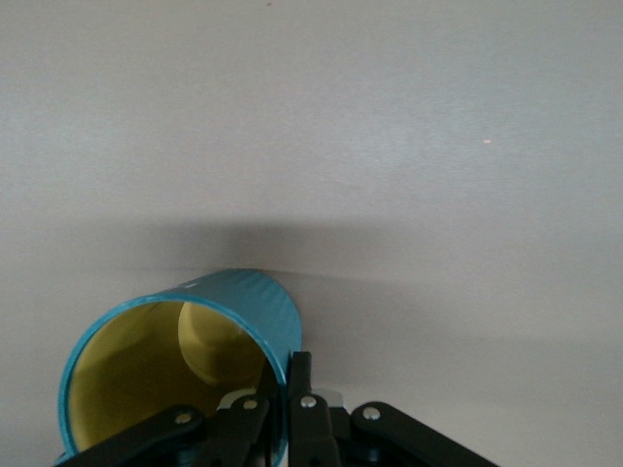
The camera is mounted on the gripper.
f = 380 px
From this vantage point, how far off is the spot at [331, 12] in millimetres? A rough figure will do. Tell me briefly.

The depth is 206 mm.

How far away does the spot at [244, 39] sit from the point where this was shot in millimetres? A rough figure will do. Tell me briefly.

I'd estimate 211 mm.

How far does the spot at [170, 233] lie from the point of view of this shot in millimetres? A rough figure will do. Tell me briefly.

Around 226 mm.

